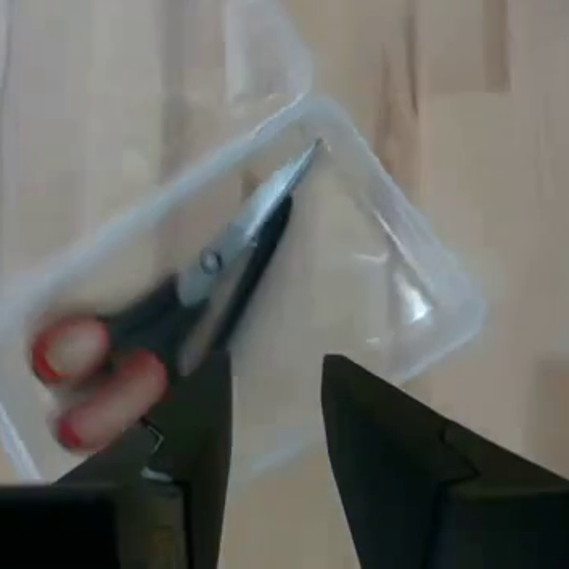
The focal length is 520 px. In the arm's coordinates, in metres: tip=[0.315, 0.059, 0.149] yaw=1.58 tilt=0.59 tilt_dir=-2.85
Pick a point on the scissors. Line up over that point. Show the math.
Scissors: at (113, 352)
Spot straight below the gripper: (308, 389)
Gap right in the image ≈ -0.096 m
Gap up in the image ≈ 0.019 m
Image right, in the arm's axes = (cos(yaw), sin(yaw)) = (cos(1.58), sin(1.58)) = (-0.009, 1.000)
Image up, in the arm's axes = (-sin(yaw), cos(yaw)) = (-1.000, -0.009)
Move = gap right · image right + gap up · image up = -0.096 · (-0.009, 1.000) + 0.019 · (-1.000, -0.009) = (-0.018, -0.096) m
Target = tip + move = (0.315, 0.059) + (-0.018, -0.096) = (0.297, -0.037) m
Distance to move = √((-0.018)² + (-0.096)²) = 0.098 m
Lined up before the move (within 0.02 m)? 0.098 ≥ 0.02, so no
